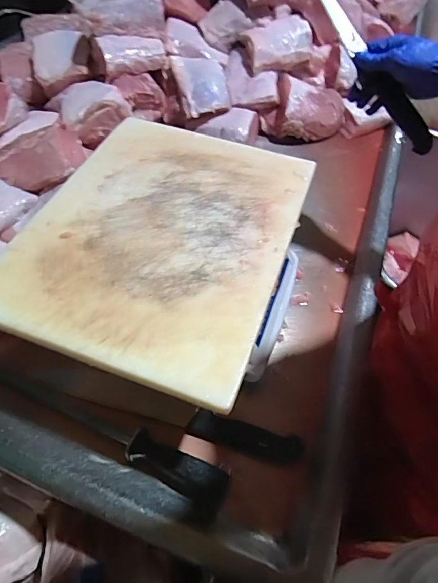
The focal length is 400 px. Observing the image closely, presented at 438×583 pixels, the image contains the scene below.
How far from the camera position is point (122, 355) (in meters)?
0.38

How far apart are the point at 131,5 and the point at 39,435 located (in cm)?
83.4

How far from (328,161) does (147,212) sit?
56.0 centimetres

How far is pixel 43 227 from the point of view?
18.49 inches

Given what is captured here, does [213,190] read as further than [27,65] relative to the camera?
No

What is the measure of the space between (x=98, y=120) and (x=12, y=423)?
55.4 cm

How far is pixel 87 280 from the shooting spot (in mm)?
428

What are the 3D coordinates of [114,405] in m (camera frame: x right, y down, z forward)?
(-0.138, 0.149, 0.534)

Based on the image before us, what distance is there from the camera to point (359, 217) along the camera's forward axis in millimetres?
781

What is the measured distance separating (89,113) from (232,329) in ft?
1.87

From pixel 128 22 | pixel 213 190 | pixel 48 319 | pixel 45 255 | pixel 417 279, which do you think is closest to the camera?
pixel 417 279

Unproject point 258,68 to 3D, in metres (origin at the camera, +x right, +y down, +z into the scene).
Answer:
(0.089, -0.502, 0.861)

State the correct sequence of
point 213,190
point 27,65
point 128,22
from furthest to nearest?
point 27,65, point 128,22, point 213,190

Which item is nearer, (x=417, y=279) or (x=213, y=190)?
(x=417, y=279)

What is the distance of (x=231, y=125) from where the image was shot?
849 mm

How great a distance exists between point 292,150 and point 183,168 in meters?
0.46

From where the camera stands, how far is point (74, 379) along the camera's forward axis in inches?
21.95

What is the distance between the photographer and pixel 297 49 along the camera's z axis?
0.87 metres

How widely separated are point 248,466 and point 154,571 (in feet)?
0.69

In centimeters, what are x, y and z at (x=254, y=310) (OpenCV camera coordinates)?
(3.7, 1.9, 41.6)

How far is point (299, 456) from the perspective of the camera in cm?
48.9

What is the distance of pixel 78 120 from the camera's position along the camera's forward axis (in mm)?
737

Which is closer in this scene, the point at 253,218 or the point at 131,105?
the point at 253,218
